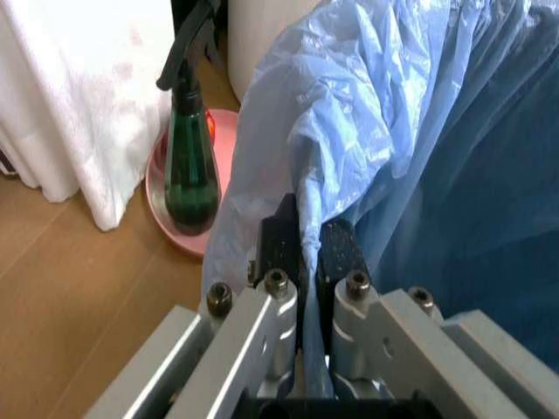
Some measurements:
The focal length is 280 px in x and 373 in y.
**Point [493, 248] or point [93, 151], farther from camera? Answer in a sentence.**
Point [93, 151], it's more distant.

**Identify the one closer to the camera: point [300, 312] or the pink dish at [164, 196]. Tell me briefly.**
Point [300, 312], I think.

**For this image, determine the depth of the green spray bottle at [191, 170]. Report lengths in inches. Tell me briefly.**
Approximately 14.0 in.

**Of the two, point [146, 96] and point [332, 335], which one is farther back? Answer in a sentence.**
Point [146, 96] is deeper.

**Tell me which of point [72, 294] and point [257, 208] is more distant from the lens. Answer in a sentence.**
Point [72, 294] is further.

